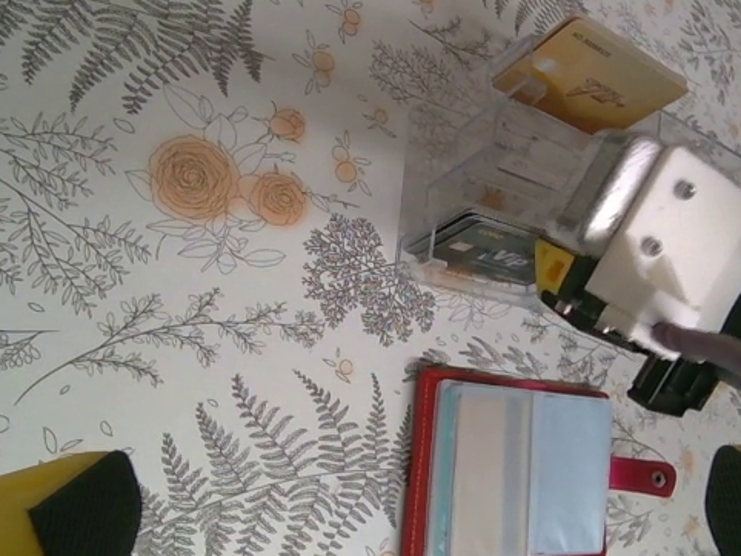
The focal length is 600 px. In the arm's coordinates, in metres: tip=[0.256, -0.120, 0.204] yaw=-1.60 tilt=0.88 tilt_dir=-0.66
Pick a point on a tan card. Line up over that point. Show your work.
Tan card: at (589, 76)
Spot straight below the gripper: (147, 425)
Error right in the picture ≈ 0.158 m
Error up in the picture ≈ 0.157 m
Picture right, in the arm's axes = (cos(yaw), sin(yaw)) = (cos(-1.60), sin(-1.60)) = (-0.029, -1.000)
Picture up, in the arm's axes = (-sin(yaw), cos(yaw)) = (1.000, -0.029)
Move = error right × picture right + error up × picture up = 0.158 × (-0.029, -1.000) + 0.157 × (1.000, -0.029) = (0.152, -0.163) m
New position = tip + move = (0.256, -0.120) + (0.152, -0.163) = (0.408, -0.283) m
Length of the move = √(0.152² + (-0.163)²) = 0.223 m
Lined up to begin with (within 0.02 m)? 0.223 ≥ 0.02, so no
